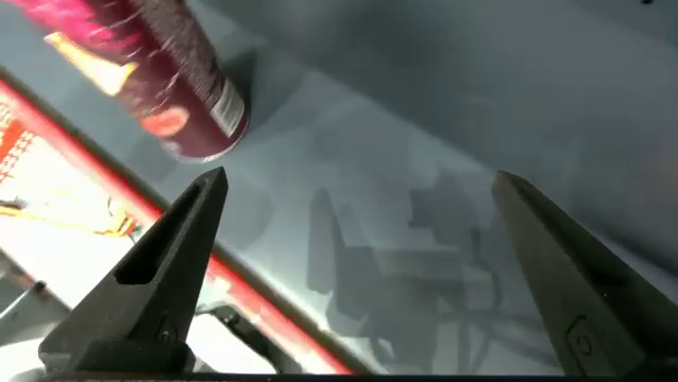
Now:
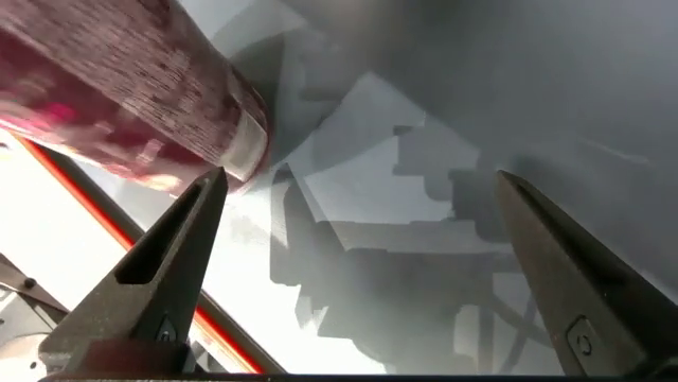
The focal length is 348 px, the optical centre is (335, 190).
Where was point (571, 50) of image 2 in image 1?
[449, 33]
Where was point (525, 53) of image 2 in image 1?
[418, 38]
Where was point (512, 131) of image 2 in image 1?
[411, 88]
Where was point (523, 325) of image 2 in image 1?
[428, 218]
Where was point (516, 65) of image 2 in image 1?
[412, 46]
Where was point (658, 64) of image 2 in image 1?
[508, 37]
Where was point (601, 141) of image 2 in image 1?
[474, 90]
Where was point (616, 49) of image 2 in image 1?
[479, 30]
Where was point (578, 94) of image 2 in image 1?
[457, 61]
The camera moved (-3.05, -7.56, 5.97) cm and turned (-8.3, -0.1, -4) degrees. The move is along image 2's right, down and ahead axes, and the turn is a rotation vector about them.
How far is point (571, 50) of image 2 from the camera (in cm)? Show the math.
Match in image 1: (449, 33)
Lens distortion: small
Without the rotation = (449, 33) rotated by (8.3, 0.1, 4) degrees = (472, -23)
Disparity in x = 472 - 571 = -99 px
Pixels from centre = 472 - 335 = 137 px
Depth = (focal length * move right - pixels from centre * move ahead) / disparity = (348 * (-3.05) - 137 * 5.97) / (-99) = (-1061.4 - 817.89) / (-99) = -1879.29 / (-99) = 19.0 cm
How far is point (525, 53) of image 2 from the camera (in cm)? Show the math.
Match in image 1: (418, 38)
Lens distortion: small
Without the rotation = (418, 38) rotated by (8.3, 0.1, 4) degrees = (438, -20)
Disparity in x = 438 - 525 = -87 px
Pixels from centre = 438 - 335 = 103 px
Depth = (focal length * move right - pixels from centre * move ahead) / disparity = (348 * (-3.05) - 103 * 5.97) / (-87) = (-1061.4 - 614.91) / (-87) = -1676.31 / (-87) = 19.3 cm
